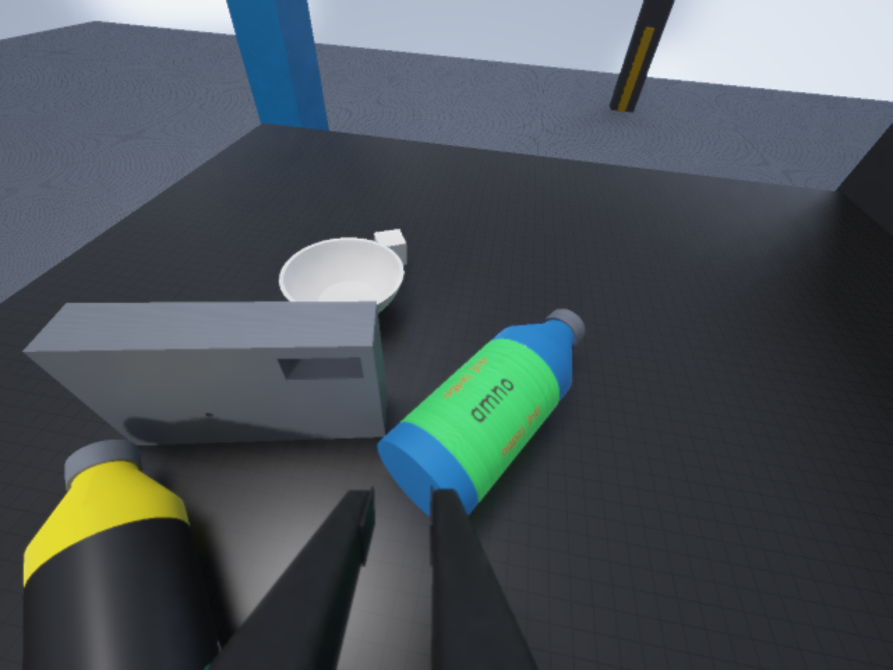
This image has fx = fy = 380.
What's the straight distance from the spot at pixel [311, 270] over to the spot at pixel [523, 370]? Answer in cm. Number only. 21.8
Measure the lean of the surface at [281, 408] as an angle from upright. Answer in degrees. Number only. 0
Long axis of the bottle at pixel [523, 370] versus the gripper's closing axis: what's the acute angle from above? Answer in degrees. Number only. 48
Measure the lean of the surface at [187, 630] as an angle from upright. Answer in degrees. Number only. 28
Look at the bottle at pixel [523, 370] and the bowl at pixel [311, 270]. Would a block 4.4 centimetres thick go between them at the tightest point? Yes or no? yes
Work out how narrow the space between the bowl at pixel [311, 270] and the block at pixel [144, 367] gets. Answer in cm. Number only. 4.9
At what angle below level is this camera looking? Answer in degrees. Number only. 47
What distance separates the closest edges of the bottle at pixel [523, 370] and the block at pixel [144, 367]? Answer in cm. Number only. 1.6
